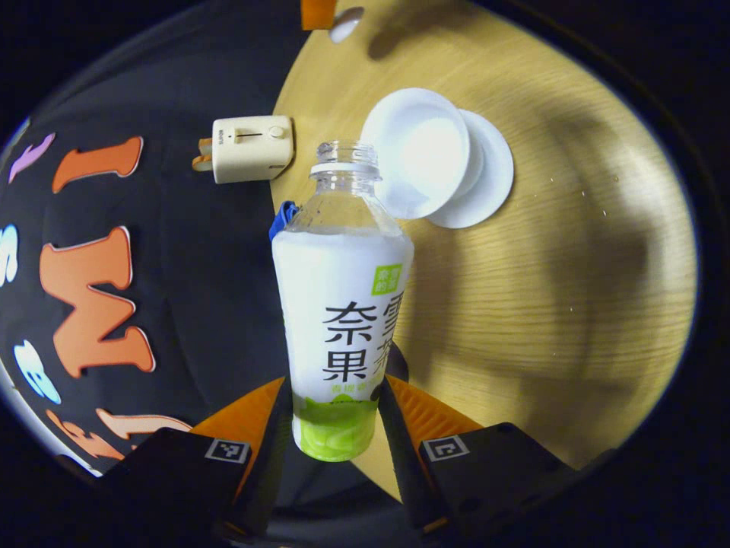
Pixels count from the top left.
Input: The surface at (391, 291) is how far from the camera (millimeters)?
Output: I'd estimate 95 mm.
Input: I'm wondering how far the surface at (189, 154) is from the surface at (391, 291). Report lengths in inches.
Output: That's roughly 25.8 in.
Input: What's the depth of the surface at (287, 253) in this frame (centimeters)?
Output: Close to 8.5 cm.
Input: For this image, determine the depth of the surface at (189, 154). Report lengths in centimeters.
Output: Somewhere near 42.5 cm.
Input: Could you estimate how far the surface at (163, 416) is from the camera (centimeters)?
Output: I'd estimate 34.1 cm.
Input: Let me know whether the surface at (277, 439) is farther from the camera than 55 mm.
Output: yes
